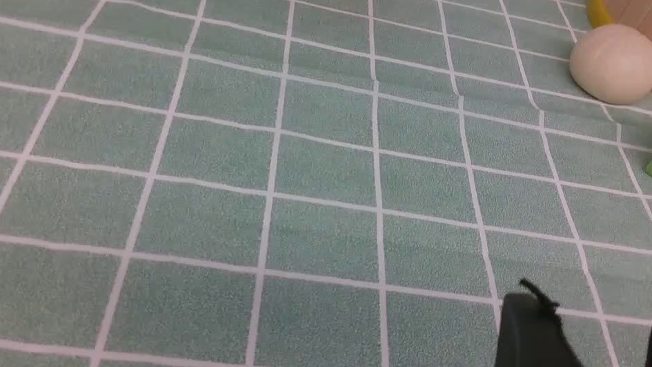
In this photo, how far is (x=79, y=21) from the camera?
30.2cm

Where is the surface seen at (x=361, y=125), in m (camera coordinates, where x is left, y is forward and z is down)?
(-0.017, 0.296, -0.028)

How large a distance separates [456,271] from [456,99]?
0.372 feet

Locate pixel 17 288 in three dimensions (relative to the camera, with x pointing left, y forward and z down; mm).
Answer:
(97, 203, 33)

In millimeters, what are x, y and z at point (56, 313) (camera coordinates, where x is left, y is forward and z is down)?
(84, 200, 41)

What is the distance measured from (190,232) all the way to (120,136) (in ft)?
0.181

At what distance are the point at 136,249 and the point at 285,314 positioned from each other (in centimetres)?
5.7

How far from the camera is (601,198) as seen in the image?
301 millimetres

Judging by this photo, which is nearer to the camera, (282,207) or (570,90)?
(282,207)

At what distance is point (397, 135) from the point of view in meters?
0.298

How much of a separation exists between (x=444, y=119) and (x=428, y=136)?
0.058 ft

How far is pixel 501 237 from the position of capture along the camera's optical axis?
26.7 centimetres

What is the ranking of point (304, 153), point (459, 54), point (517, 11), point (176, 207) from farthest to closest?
point (517, 11) → point (459, 54) → point (304, 153) → point (176, 207)

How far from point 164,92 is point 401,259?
128 mm

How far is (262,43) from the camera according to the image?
32.1cm

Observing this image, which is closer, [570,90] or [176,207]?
[176,207]

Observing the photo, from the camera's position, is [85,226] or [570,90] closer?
[85,226]

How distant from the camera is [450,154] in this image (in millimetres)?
297

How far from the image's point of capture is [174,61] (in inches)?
11.66

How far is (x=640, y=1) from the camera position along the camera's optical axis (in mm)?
380

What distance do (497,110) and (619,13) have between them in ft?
0.457

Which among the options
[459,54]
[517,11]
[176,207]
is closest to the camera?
[176,207]

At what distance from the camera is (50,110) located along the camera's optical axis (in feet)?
0.846
